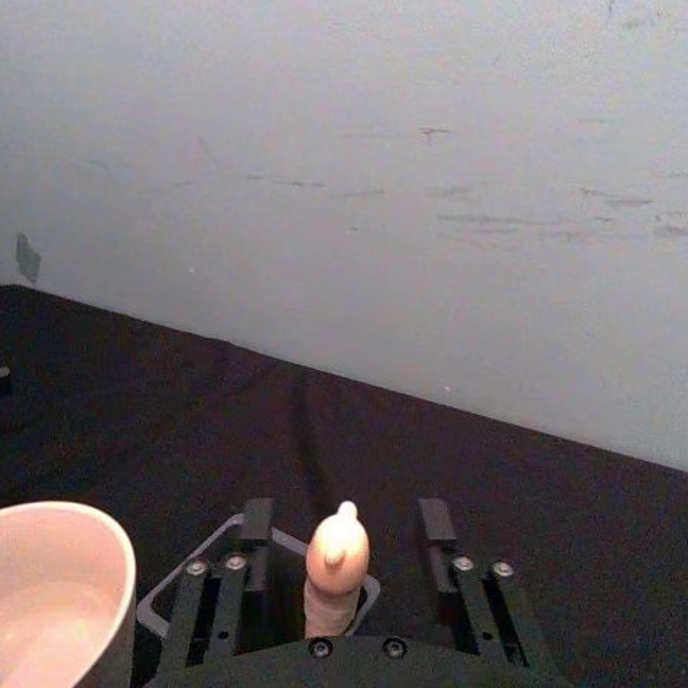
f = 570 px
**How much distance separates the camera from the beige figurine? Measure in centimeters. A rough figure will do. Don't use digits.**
Fourteen centimetres.

